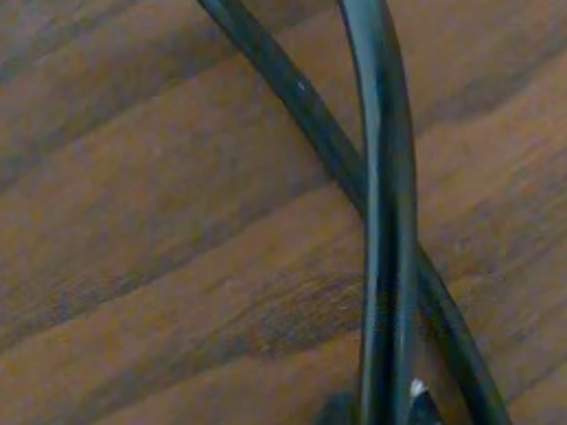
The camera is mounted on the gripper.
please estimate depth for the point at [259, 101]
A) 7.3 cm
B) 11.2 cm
B
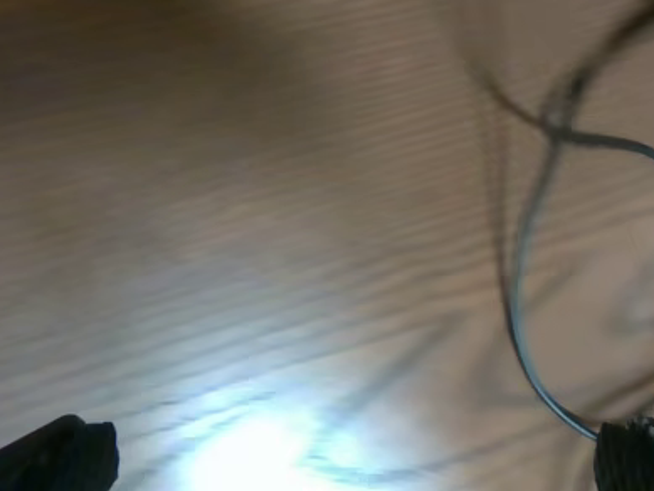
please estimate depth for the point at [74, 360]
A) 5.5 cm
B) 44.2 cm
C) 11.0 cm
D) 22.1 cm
D
